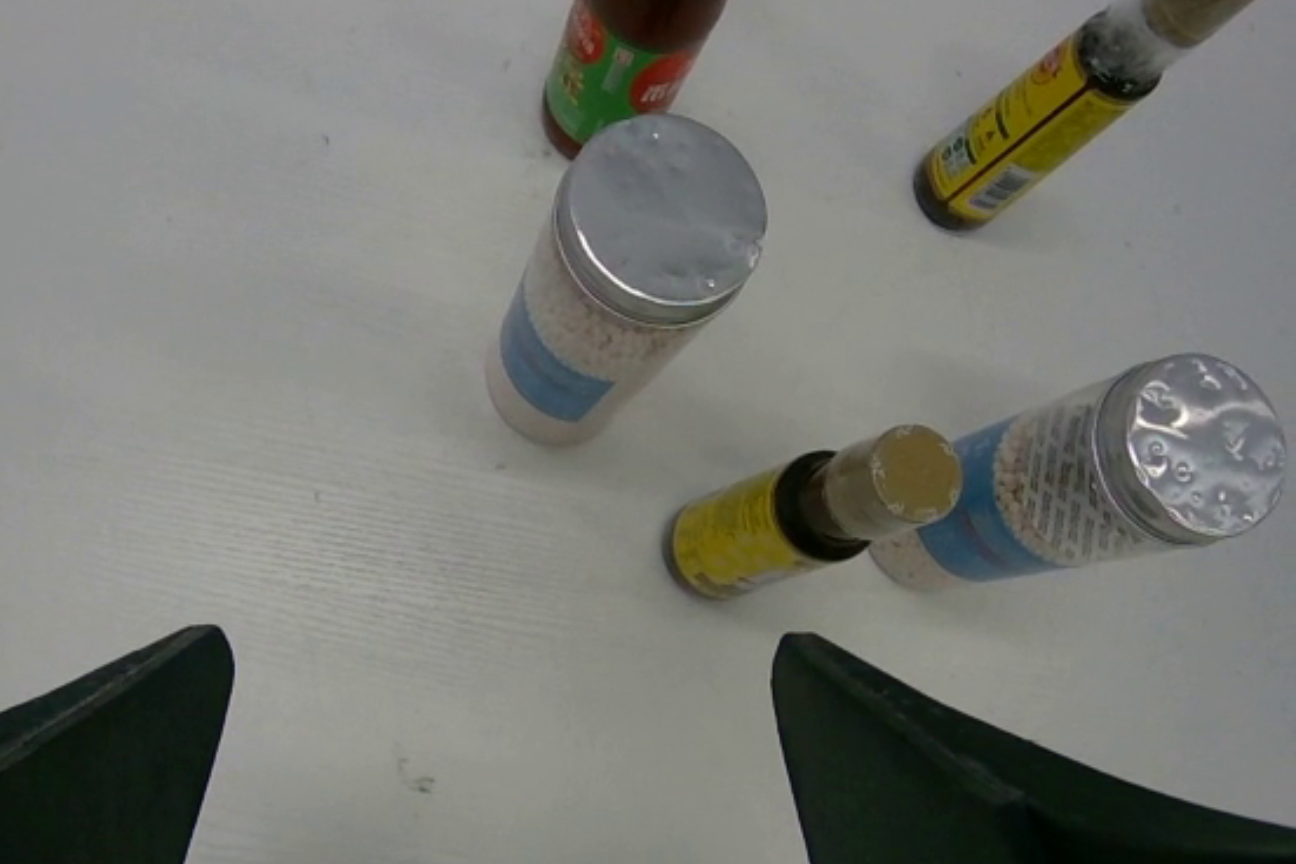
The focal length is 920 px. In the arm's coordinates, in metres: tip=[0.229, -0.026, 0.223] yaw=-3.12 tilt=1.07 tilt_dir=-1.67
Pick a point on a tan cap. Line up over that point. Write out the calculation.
Tan cap: at (891, 482)
Spot straight below the gripper: (407, 680)
Gap right in the image ≈ 0.113 m
Gap up in the image ≈ 0.049 m
Image right, in the arm's axes = (cos(yaw), sin(yaw)) = (cos(-3.12), sin(-3.12)) = (-1.000, -0.022)
Image up, in the arm's axes = (-sin(yaw), cos(yaw)) = (0.022, -1.000)
Move = gap right × image right + gap up × image up = 0.113 × (-1.000, -0.022) + 0.049 × (0.022, -1.000) = (-0.112, -0.051) m
New position = tip + move = (0.229, -0.026) + (-0.112, -0.051) = (0.117, -0.077) m
Length of the move = √((-0.112)² + (-0.051)²) = 0.123 m
Lined up already (within 0.02 m)? 0.123 ≥ 0.02, so no
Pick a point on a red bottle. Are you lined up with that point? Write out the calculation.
Red bottle: at (642, 22)
Spot straight below the gripper: (407, 680)
Gap right in the image ≈ 0.065 m
Gap up in the image ≈ 0.218 m
Image right, in the arm's axes = (cos(yaw), sin(yaw)) = (cos(-3.12), sin(-3.12)) = (-1.000, -0.022)
Image up, in the arm's axes = (-sin(yaw), cos(yaw)) = (0.022, -1.000)
Move = gap right × image right + gap up × image up = 0.065 × (-1.000, -0.022) + 0.218 × (0.022, -1.000) = (-0.060, -0.219) m
New position = tip + move = (0.229, -0.026) + (-0.060, -0.219) = (0.169, -0.245) m
Length of the move = √((-0.060)² + (-0.219)²) = 0.227 m
Lined up (within 0.02 m)? 0.227 ≥ 0.02, so no
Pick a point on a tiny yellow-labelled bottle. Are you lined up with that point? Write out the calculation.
Tiny yellow-labelled bottle: at (797, 517)
Spot straight below the gripper: (407, 680)
Gap right in the image ≈ 0.109 m
Gap up in the image ≈ 0.048 m
Image right, in the arm's axes = (cos(yaw), sin(yaw)) = (cos(-3.12), sin(-3.12)) = (-1.000, -0.022)
Image up, in the arm's axes = (-sin(yaw), cos(yaw)) = (0.022, -1.000)
Move = gap right × image right + gap up × image up = 0.109 × (-1.000, -0.022) + 0.048 × (0.022, -1.000) = (-0.108, -0.050) m
New position = tip + move = (0.229, -0.026) + (-0.108, -0.050) = (0.121, -0.076) m
Length of the move = √((-0.108)² + (-0.050)²) = 0.119 m
Lined up (within 0.02 m)? 0.119 ≥ 0.02, so no
